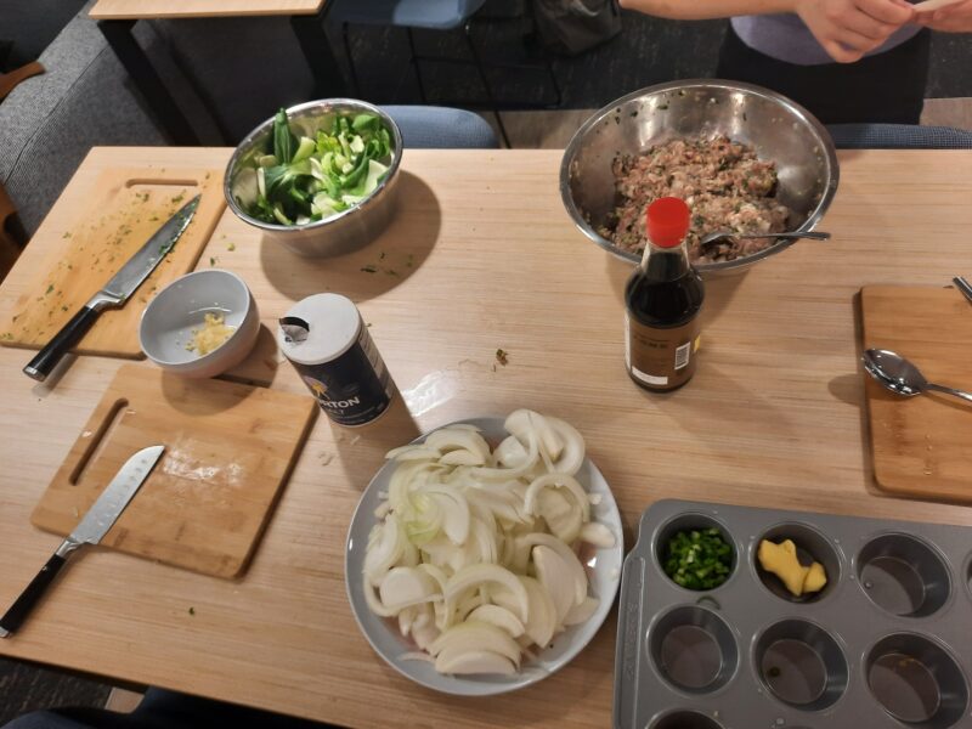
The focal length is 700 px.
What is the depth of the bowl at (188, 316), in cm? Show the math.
Edges: (139, 323), (260, 323)
Actual size across the line of sight ≈ 14.6 cm
Size in the image = 260 - 139 = 121 px
Distance = focal length · actual size / size in the image = 700 · 14.6 / 121 = 84.5 cm
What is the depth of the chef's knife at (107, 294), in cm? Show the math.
Edges: (198, 206), (29, 377)
Actual size across the line of sight ≈ 32.1 cm
Size in the image = √((198 - 29)² + (377 - 206)²) = 240 px
Distance = focal length · actual size / size in the image = 700 · 32.1 / 240 = 93.6 cm
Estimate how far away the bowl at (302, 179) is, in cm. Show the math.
Edges: (224, 175), (398, 175)
Actual size across the line of sight ≈ 22.7 cm
Size in the image = 398 - 224 = 174 px
Distance = focal length · actual size / size in the image = 700 · 22.7 / 174 = 91.3 cm
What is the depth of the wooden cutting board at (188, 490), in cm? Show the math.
Edges: (74, 439), (281, 493)
Actual size across the line of sight ≈ 23.9 cm
Size in the image = √((281 - 74)² + (493 - 439)²) = 214 px
Distance = focal length · actual size / size in the image = 700 · 23.9 / 214 = 78.2 cm
